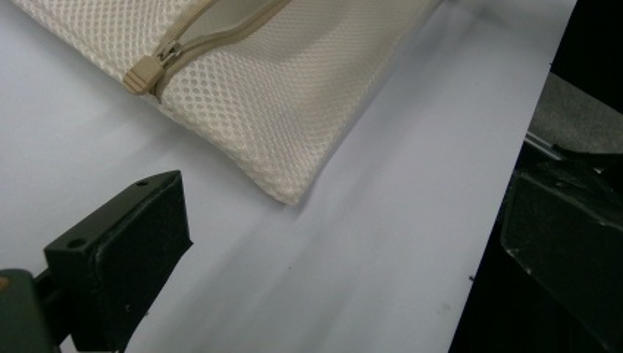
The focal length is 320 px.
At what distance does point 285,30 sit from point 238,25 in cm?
3.6

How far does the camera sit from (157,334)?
0.370ft

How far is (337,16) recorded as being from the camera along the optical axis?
0.661ft

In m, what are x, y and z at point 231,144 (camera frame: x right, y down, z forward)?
(-0.034, -0.013, 0.135)

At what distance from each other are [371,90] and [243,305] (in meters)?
0.136

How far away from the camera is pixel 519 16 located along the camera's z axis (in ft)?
0.860

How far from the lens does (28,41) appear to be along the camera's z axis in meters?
0.164

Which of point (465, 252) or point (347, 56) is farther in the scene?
point (347, 56)

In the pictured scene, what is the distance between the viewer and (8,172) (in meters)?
0.131

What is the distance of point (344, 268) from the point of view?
0.136m

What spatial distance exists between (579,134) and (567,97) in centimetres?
17.7

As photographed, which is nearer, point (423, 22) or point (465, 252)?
point (465, 252)

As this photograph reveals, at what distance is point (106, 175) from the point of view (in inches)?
5.40

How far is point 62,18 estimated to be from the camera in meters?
0.146

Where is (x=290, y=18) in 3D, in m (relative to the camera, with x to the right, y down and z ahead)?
(-0.012, -0.092, 0.185)

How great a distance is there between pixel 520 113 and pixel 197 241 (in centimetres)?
20.8

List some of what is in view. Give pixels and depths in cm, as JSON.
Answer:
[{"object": "dark drop-off", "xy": [581, 44], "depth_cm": 95.2}]

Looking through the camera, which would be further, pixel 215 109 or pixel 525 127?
pixel 525 127
